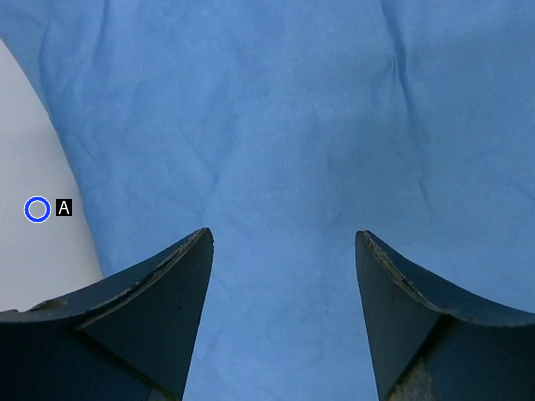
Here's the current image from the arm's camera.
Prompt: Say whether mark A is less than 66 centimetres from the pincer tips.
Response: yes

